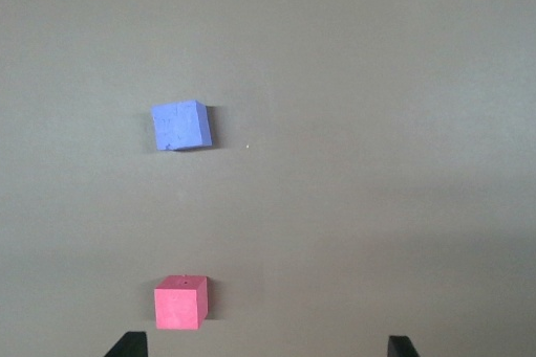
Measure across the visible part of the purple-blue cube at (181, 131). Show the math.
Real size ≈ 5.9 cm
Edge pixels: (178, 103), (184, 147)
Size in pixels = √((184 - 178)² + (147 - 103)²) = 44 px
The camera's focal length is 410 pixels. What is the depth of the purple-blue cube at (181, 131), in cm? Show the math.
Depth = focal length × real size / size in pixels = 410 × 5.9 / 44 = 55.0 cm
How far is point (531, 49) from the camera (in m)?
0.566
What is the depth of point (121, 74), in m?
0.587
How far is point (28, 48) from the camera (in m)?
0.584
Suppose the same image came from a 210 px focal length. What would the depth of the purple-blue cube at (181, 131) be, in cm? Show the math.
Depth = focal length × real size / size in pixels = 210 × 5.9 / 44 = 28.2 cm
